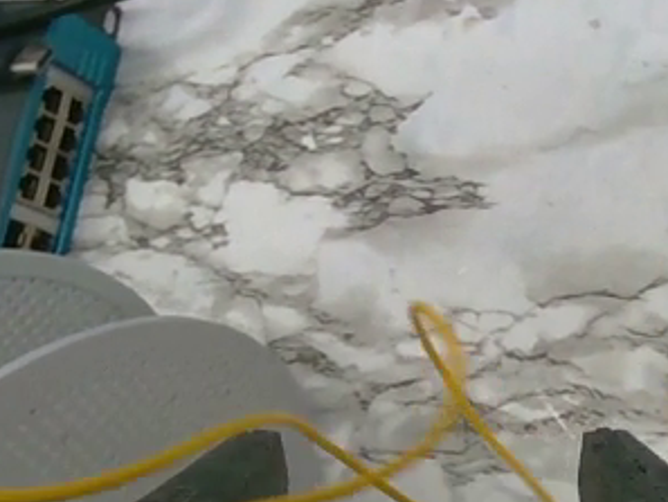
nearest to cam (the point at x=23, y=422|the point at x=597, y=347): the point at x=23, y=422
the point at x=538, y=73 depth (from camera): 35.1 centimetres
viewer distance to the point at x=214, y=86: 43.3 centimetres
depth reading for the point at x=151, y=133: 44.4 centimetres
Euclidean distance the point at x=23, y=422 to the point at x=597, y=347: 19.1 centimetres
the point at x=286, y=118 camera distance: 40.7 centimetres
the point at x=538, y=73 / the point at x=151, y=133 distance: 19.1 centimetres
